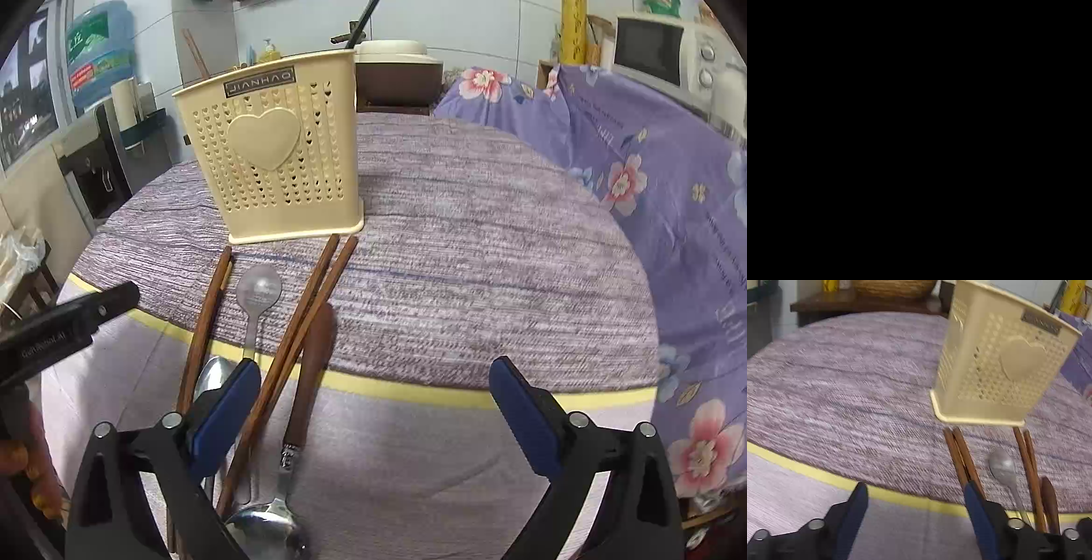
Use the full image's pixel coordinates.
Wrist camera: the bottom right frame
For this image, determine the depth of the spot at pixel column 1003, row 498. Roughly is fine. Looks like 17cm.
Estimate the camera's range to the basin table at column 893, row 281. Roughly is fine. The camera is 61cm from the basin table at column 893, row 281.
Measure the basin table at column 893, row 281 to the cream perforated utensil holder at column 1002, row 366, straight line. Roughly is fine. About 65cm apart.
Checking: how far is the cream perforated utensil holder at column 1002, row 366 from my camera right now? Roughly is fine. It's 18cm away.
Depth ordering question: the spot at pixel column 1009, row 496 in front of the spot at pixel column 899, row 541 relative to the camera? Nope
